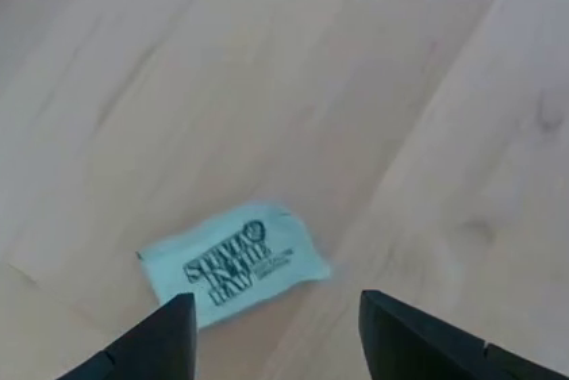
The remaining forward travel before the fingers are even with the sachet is 3.5 cm.
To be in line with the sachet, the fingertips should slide 1.1 cm left.
